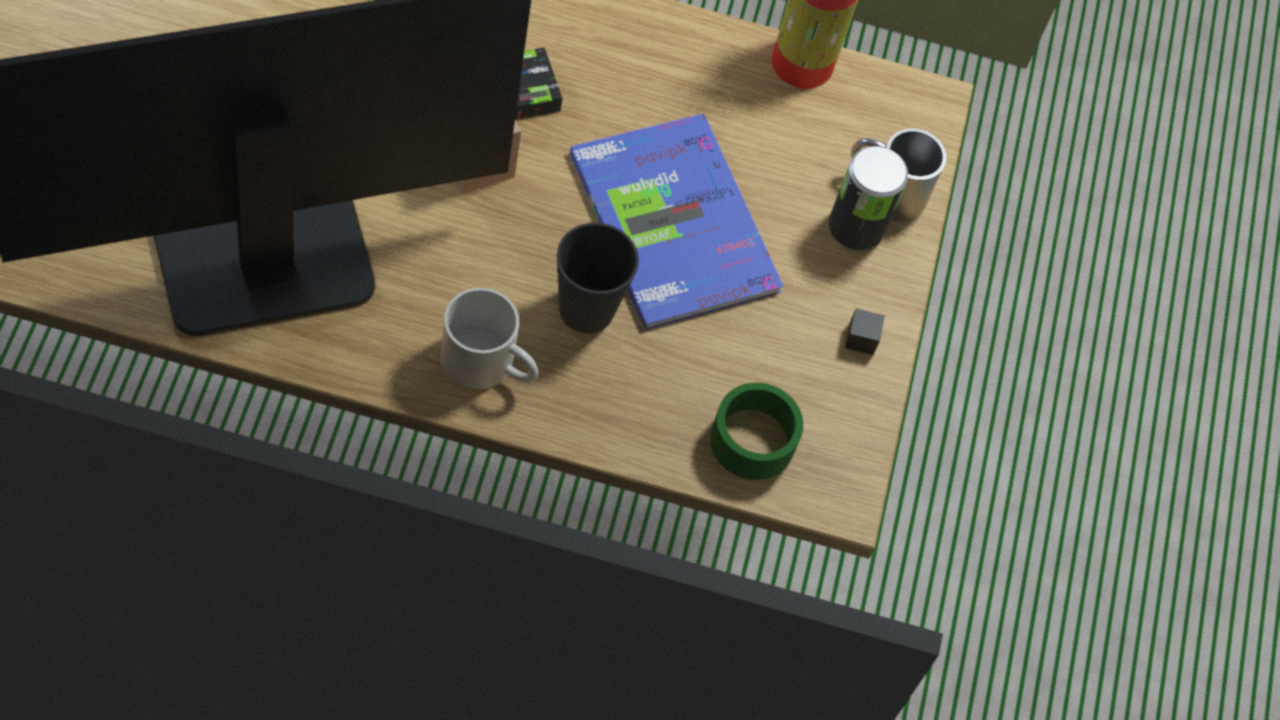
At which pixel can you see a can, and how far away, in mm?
[867,198], 2403 mm

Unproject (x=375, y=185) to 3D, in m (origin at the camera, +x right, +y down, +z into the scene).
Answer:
(-0.281, -0.185, 2.332)

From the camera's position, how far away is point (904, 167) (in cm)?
241.3

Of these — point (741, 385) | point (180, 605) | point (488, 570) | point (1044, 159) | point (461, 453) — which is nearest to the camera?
point (488, 570)

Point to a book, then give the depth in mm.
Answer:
(677, 219), 2471 mm

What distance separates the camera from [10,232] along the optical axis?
2.211 m

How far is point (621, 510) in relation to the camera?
3.314 meters

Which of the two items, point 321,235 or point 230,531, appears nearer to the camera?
point 230,531

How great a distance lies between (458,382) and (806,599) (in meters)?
0.667

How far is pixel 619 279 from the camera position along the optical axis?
2386mm

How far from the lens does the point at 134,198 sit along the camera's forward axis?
7.289ft

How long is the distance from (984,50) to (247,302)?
1.826 metres

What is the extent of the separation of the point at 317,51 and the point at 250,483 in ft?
1.564

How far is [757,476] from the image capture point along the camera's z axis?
2.336 metres

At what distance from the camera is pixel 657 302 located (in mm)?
2417

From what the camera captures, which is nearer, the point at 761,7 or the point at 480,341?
the point at 480,341

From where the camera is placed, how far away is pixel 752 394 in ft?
7.715

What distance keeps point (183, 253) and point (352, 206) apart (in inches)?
7.56

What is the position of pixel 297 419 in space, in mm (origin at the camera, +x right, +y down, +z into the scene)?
(-517, 90, 3317)
